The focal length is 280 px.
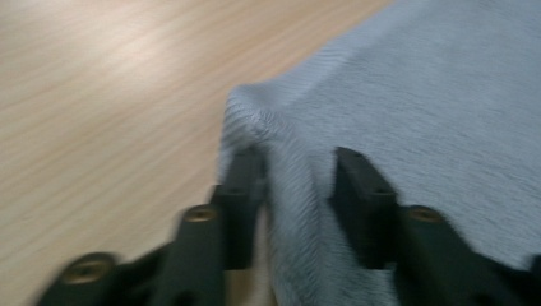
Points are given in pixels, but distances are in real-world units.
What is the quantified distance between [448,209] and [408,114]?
0.050m

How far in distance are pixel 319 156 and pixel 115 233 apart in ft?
0.274

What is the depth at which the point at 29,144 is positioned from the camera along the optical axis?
11.9 cm

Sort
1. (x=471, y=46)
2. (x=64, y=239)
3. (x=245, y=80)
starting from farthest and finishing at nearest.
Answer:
1. (x=471, y=46)
2. (x=245, y=80)
3. (x=64, y=239)

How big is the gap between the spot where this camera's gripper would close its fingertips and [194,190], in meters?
0.042

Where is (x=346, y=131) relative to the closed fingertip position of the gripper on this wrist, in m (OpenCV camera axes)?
(0.023, -0.017, 0.005)

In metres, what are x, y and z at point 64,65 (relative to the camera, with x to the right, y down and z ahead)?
(-0.108, -0.046, 0.144)

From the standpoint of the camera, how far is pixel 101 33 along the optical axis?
0.158 metres

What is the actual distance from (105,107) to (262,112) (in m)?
0.080

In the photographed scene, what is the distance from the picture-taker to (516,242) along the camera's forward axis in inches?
3.73

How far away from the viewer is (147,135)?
0.127m

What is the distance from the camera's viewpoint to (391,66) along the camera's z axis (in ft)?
0.514

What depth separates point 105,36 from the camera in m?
0.157

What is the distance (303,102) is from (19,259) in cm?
12.5

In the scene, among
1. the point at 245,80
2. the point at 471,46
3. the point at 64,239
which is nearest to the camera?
the point at 64,239

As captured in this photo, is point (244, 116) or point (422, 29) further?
point (422, 29)

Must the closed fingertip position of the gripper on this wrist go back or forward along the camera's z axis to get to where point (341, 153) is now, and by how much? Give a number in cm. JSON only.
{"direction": "back", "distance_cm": 2.0}

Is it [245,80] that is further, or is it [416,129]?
[245,80]

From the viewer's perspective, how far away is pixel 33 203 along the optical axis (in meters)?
0.107

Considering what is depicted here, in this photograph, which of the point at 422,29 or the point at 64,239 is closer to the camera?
the point at 64,239

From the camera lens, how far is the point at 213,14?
6.90 inches

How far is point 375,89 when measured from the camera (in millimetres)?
140

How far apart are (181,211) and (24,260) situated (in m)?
0.055

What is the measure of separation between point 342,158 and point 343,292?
1.60 inches

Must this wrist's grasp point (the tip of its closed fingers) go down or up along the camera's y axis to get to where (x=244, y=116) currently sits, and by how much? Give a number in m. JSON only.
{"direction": "up", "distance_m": 0.022}

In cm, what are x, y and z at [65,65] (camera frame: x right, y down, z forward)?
(-10.7, -4.6, 14.4)

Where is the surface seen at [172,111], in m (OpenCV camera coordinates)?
(-0.048, -0.020, 0.135)
